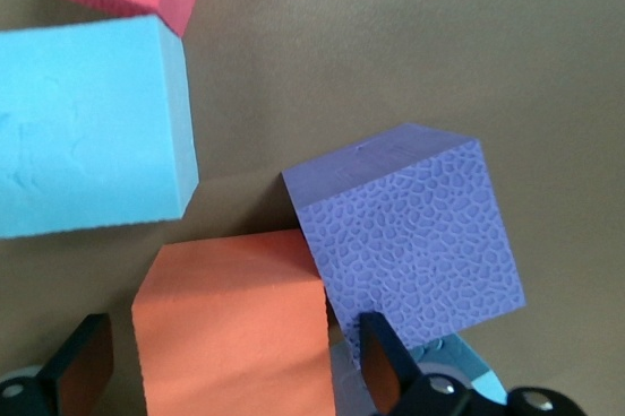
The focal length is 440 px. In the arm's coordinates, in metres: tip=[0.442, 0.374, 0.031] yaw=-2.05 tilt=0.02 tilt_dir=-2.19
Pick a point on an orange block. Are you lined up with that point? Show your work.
Orange block: pixel (233, 330)
Going straight down, the gripper lands at: (236, 320)
Offset right in the picture ≈ 0.000 m
Offset up in the picture ≈ 0.008 m, after correcting for the viewing angle (in raw pixels, the point is below the landing spot)
Picture right, in the arm's axes = (cos(yaw), sin(yaw)) = (cos(-2.05), sin(-2.05)) = (-0.461, -0.887)
Picture up, in the arm's axes = (-sin(yaw), cos(yaw)) = (0.887, -0.461)
Move = offset right × picture right + offset up × picture up = 0.000 × (-0.461, -0.887) + 0.008 × (0.887, -0.461) = (0.007, -0.004) m
New position = tip + move = (0.442, 0.374) + (0.007, -0.004) = (0.449, 0.370) m
Distance to move = √(0.007² + (-0.004)²) = 0.008 m
Lined up (within 0.02 m)? 0.008 < 0.02, so yes
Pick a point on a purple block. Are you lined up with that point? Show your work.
Purple block: pixel (411, 226)
Going straight down, the gripper lands at: (236, 320)
Offset right in the picture ≈ 0.057 m
Offset up in the picture ≈ 0.041 m
Picture right, in the arm's axes = (cos(yaw), sin(yaw)) = (cos(-2.05), sin(-2.05)) = (-0.461, -0.887)
Picture up, in the arm's axes = (-sin(yaw), cos(yaw)) = (0.887, -0.461)
Move = offset right × picture right + offset up × picture up = 0.057 × (-0.461, -0.887) + 0.041 × (0.887, -0.461) = (0.010, -0.069) m
New position = tip + move = (0.442, 0.374) + (0.010, -0.069) = (0.452, 0.305) m
Distance to move = √(0.010² + (-0.069)²) = 0.070 m
Lined up (within 0.02 m)? 0.070 ≥ 0.02, so no
